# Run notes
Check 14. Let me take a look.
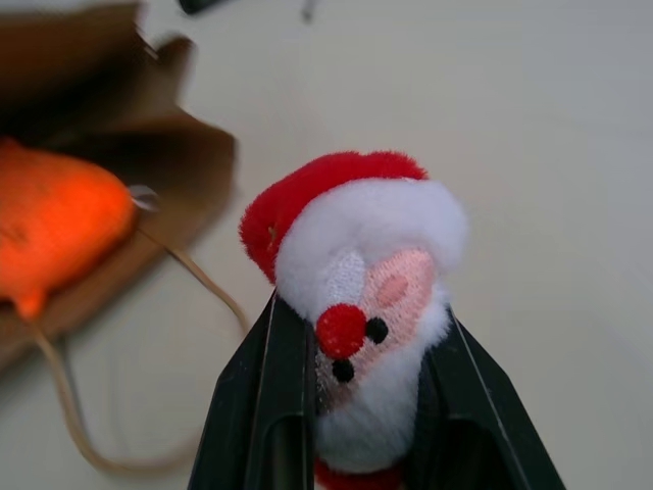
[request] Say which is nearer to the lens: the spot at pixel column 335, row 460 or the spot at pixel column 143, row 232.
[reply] The spot at pixel column 335, row 460
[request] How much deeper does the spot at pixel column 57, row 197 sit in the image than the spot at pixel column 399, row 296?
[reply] Roughly 0.127 metres
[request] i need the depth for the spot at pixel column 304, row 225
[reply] Roughly 0.077 metres
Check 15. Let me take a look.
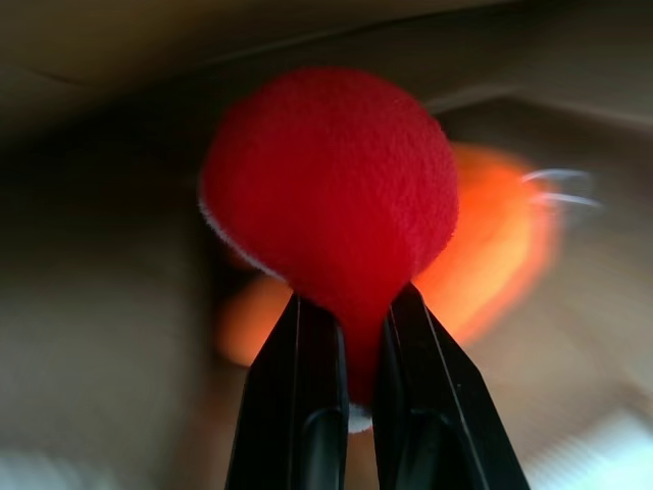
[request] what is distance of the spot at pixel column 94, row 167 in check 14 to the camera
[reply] Roughly 0.215 metres
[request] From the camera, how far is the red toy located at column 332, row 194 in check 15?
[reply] Roughly 0.070 metres
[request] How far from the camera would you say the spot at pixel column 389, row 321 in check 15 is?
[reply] Roughly 0.068 metres
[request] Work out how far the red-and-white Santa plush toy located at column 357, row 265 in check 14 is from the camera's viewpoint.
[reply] Roughly 0.071 metres
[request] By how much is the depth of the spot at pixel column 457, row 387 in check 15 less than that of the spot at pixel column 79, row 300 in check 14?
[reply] 0.130 metres
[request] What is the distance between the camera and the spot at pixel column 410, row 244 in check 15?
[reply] Roughly 0.073 metres
